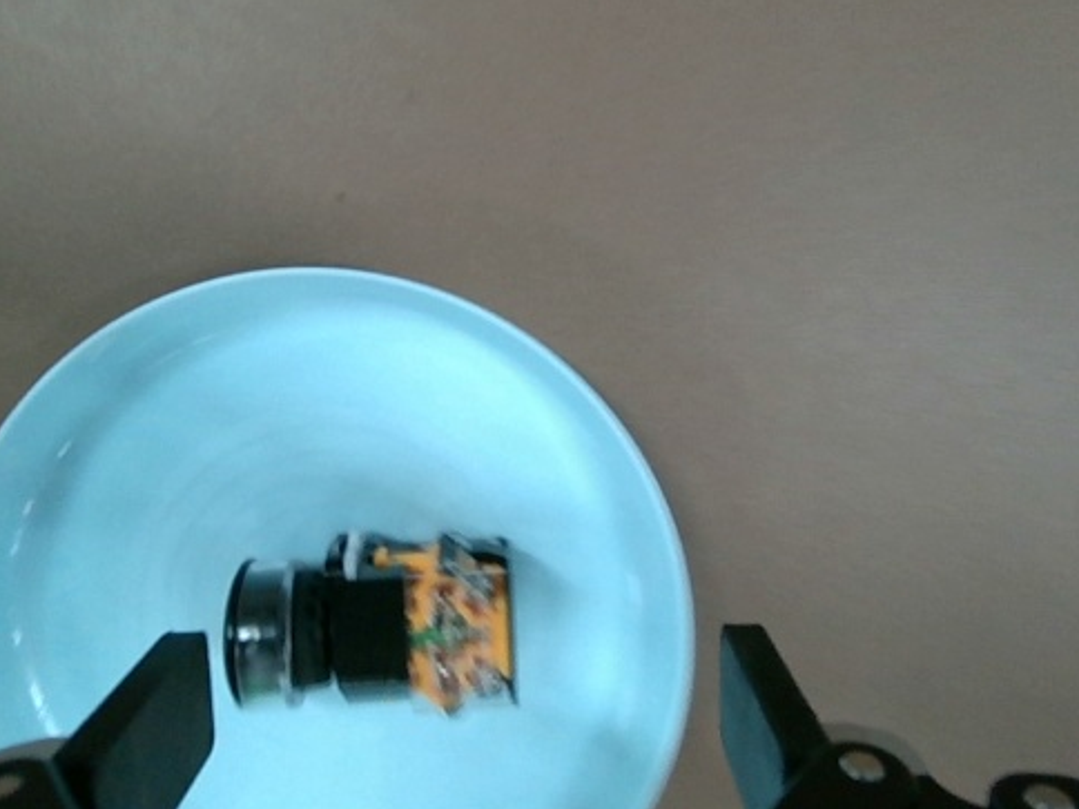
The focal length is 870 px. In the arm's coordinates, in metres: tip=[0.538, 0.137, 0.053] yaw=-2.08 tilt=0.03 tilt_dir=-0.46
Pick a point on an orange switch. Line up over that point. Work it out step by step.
Orange switch: pixel (377, 620)
Going straight down, the gripper lands at: (482, 567)
Gap right in the picture ≈ -0.025 m
Gap up in the picture ≈ -0.011 m
Picture right, in the arm's axes = (cos(yaw), sin(yaw)) = (cos(-2.08), sin(-2.08)) = (-0.487, -0.873)
Picture up, in the arm's axes = (-sin(yaw), cos(yaw)) = (0.873, -0.487)
Move = gap right × picture right + gap up × picture up = -0.025 × (-0.487, -0.873) + (-0.011) × (0.873, -0.487) = (0.003, 0.027) m
Target = tip + move = (0.538, 0.137) + (0.003, 0.027) = (0.541, 0.164) m
Distance to move = √(0.003² + 0.027²) = 0.027 m
Lined up before moving (within 0.02 m)? 0.027 ≥ 0.02, so no
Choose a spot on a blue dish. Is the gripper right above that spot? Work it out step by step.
Blue dish: pixel (52, 449)
Going straight down, the gripper lands at: (482, 567)
Gap right in the picture ≈ -0.113 m
Gap up in the picture ≈ 0.028 m
Picture right, in the arm's axes = (cos(yaw), sin(yaw)) = (cos(-2.08), sin(-2.08)) = (-0.487, -0.873)
Picture up, in the arm's axes = (-sin(yaw), cos(yaw)) = (0.873, -0.487)
Move = gap right × picture right + gap up × picture up = -0.113 × (-0.487, -0.873) + 0.028 × (0.873, -0.487) = (0.079, 0.085) m
Target = tip + move = (0.538, 0.137) + (0.079, 0.085) = (0.617, 0.222) m
Distance to move = √(0.079² + 0.085²) = 0.116 m
Lined up (within 0.02 m)? 0.116 ≥ 0.02, so no
